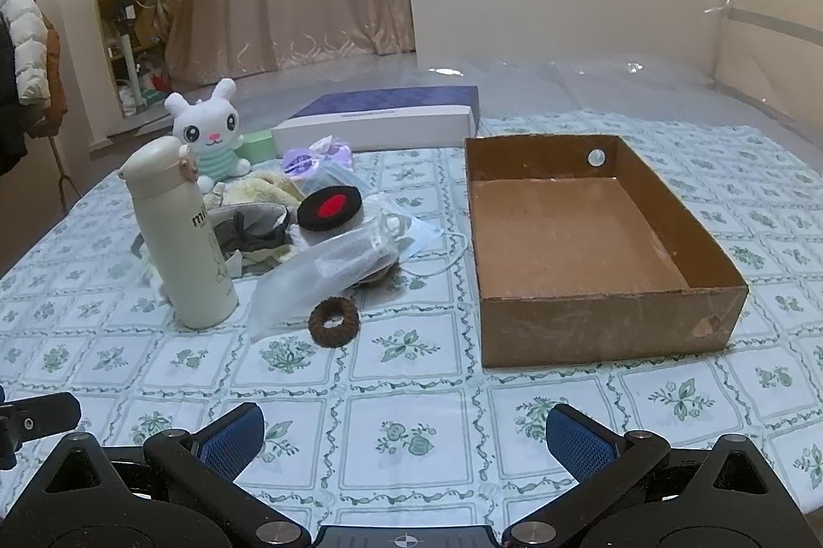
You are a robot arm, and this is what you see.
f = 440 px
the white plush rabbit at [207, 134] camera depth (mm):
627
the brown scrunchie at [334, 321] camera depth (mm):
385
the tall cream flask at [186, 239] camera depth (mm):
347
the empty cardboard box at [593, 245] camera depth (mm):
423
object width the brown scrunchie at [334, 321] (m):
0.043
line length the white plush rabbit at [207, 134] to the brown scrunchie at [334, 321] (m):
0.462
